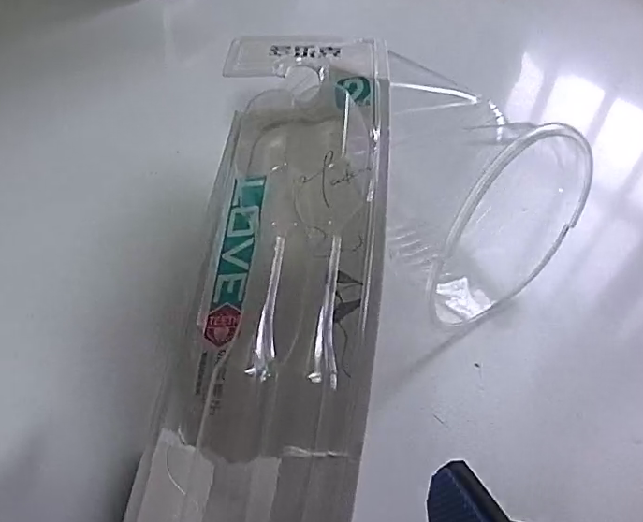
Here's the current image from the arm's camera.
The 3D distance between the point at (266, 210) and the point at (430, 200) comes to 8.7 centimeters.
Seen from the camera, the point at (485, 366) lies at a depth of 17.1 centimeters.
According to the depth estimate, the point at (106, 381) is 15.1 centimeters from the camera.
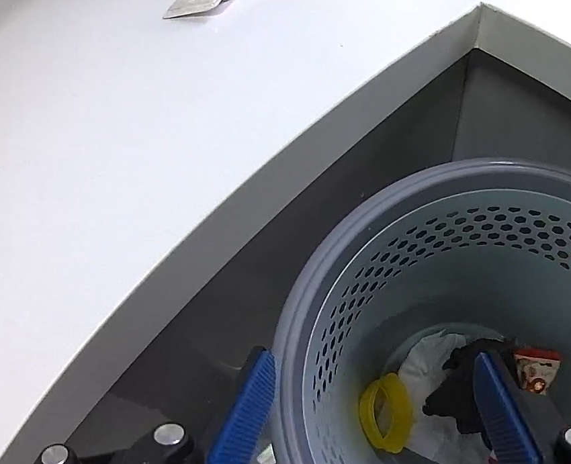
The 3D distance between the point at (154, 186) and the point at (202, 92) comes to 5.8 centimeters.
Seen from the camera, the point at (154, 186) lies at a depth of 17.9 centimeters.
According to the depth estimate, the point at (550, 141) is 24.9 centimeters from the camera.
